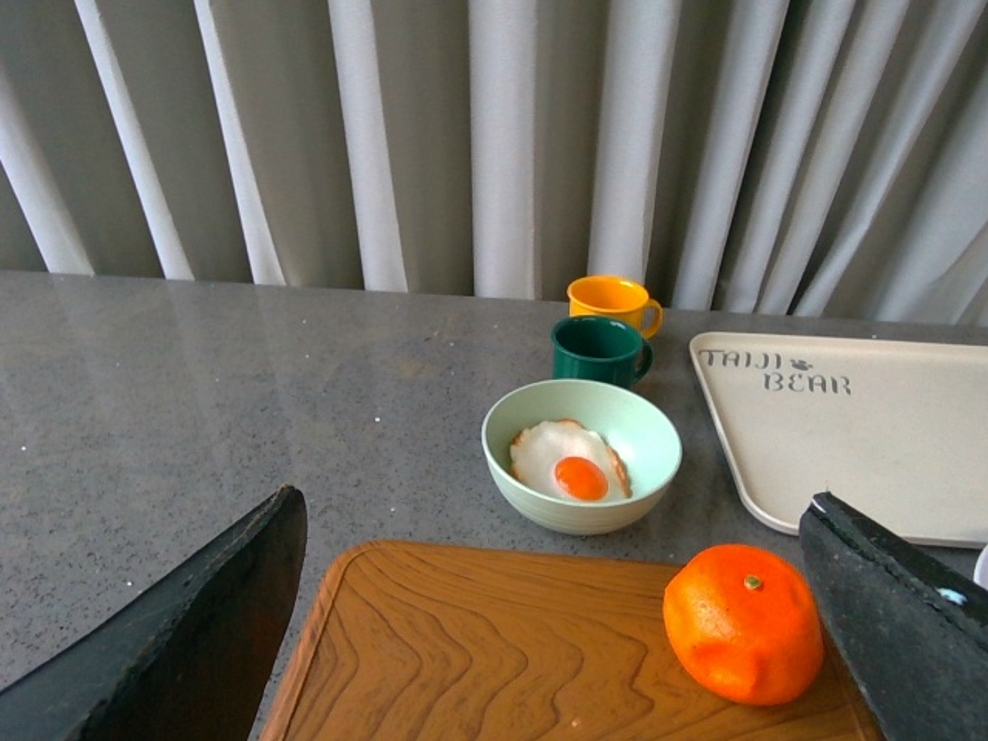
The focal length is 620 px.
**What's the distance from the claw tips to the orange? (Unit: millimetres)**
222

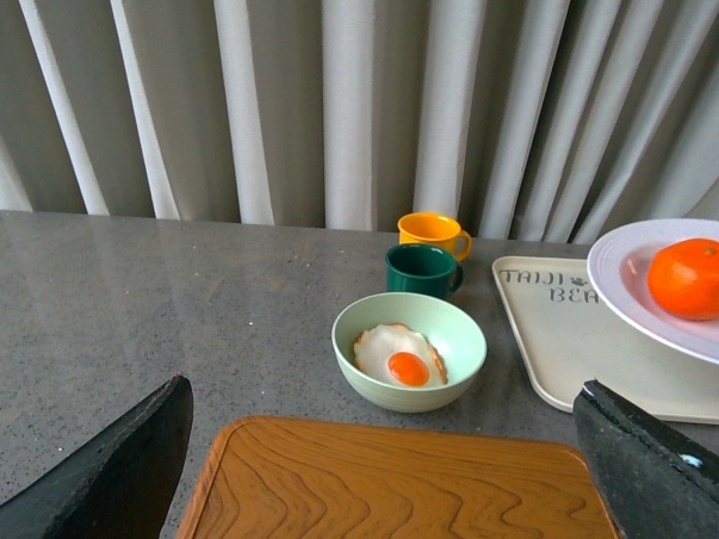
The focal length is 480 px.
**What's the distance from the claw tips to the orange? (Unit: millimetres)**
404

